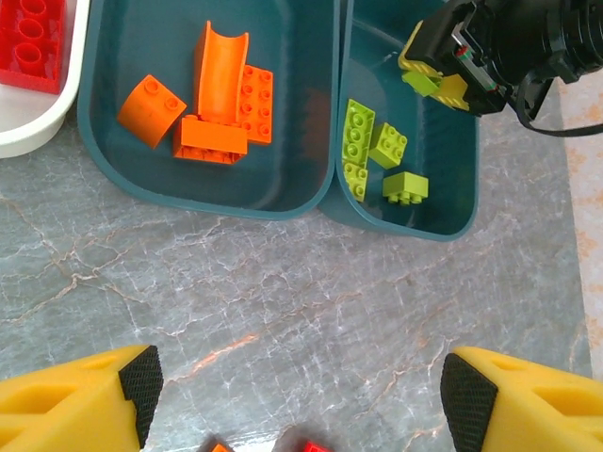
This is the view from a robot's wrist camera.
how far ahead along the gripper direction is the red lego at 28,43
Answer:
Around 17 centimetres.
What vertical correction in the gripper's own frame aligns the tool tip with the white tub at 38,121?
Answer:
Up 4 centimetres.
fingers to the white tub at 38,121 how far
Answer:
Around 18 centimetres.
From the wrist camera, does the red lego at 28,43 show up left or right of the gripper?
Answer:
Left.
